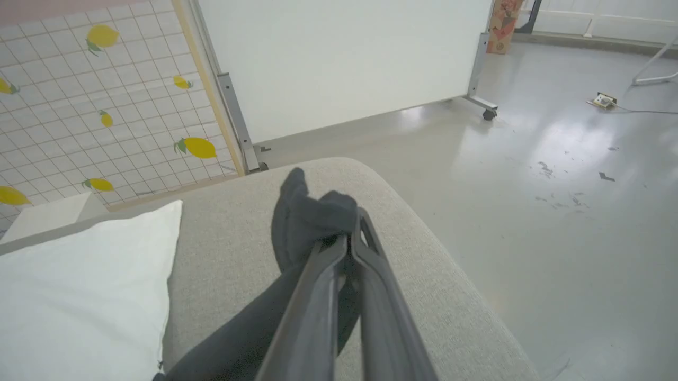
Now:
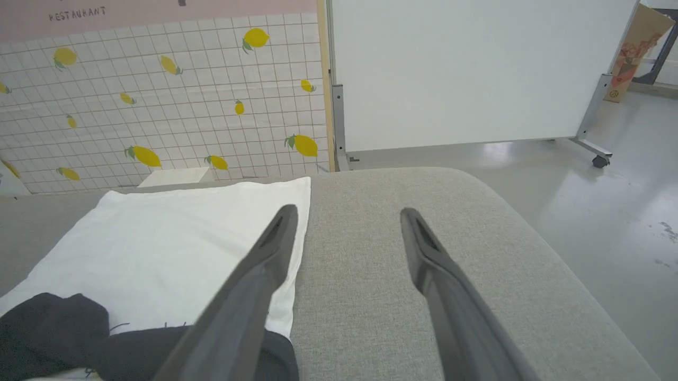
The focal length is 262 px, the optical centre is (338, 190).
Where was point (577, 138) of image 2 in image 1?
[469, 96]
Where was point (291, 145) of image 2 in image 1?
[183, 149]
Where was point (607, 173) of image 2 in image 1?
[496, 124]
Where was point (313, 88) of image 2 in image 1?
[190, 83]
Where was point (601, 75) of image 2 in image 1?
[480, 34]
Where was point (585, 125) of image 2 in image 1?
[473, 83]
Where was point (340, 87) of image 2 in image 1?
[226, 75]
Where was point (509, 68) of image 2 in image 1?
[396, 36]
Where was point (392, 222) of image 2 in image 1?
[267, 238]
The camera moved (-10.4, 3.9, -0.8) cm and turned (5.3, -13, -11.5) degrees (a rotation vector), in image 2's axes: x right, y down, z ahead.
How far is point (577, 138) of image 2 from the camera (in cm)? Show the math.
In image 1: (469, 96)
Lens distortion: too large to triangulate
Estimated depth ≈ 119.4 cm
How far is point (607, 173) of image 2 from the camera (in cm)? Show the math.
In image 1: (496, 124)
Lens distortion: too large to triangulate
Estimated depth ≈ 105.7 cm
